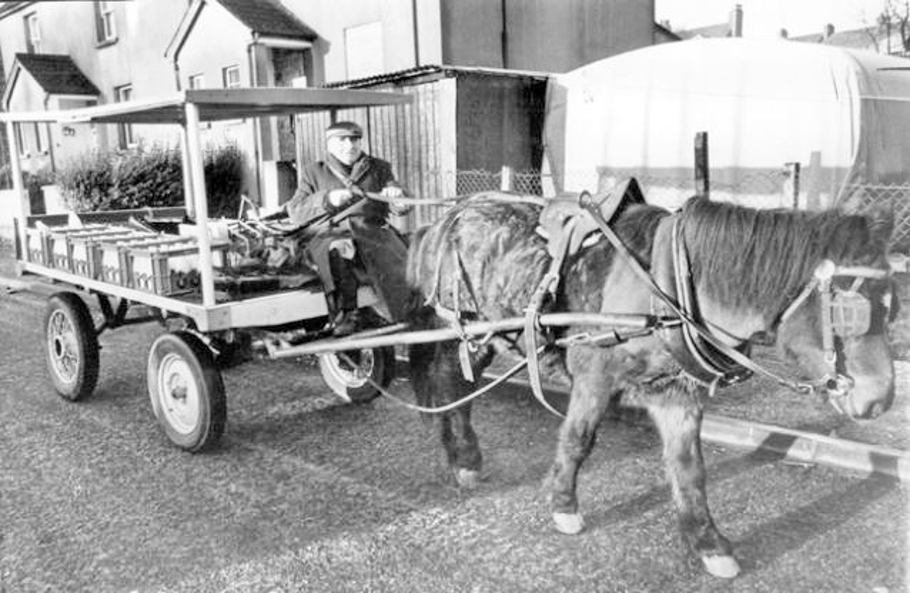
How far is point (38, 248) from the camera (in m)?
6.45
